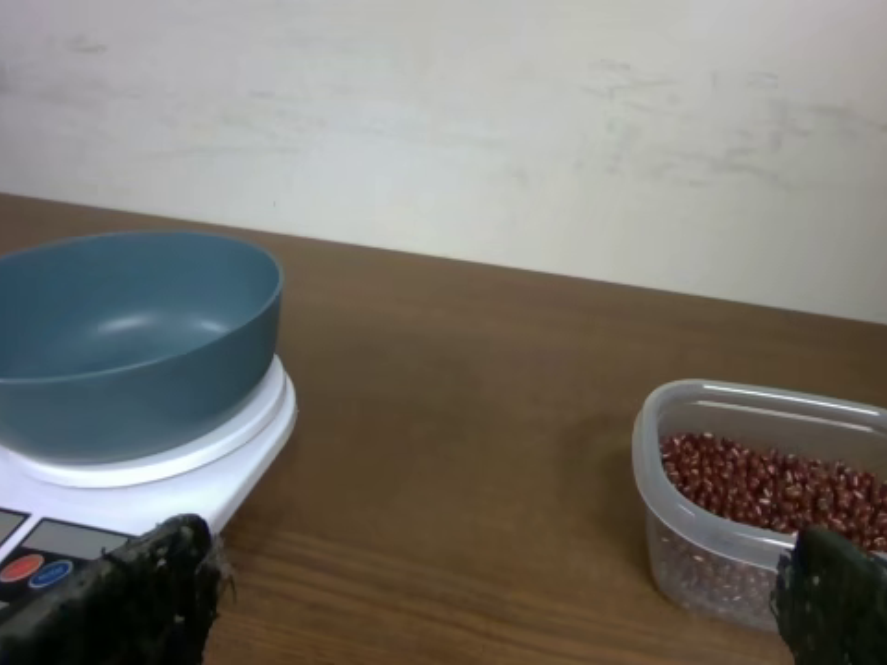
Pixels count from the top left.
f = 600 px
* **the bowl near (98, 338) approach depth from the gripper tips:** 26 cm.
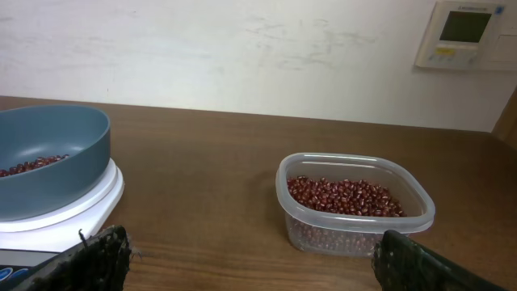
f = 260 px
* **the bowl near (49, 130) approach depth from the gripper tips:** 25 cm.
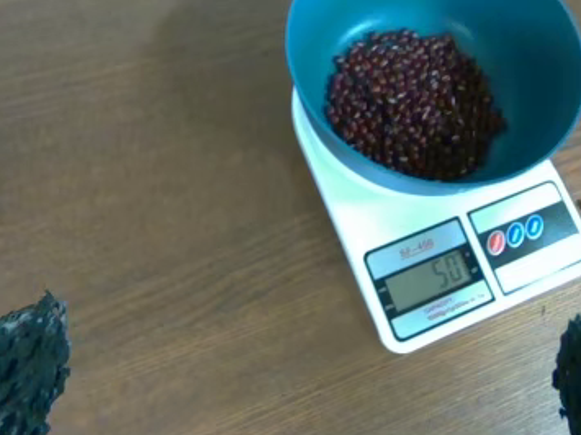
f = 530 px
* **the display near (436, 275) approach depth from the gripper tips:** 19 cm.
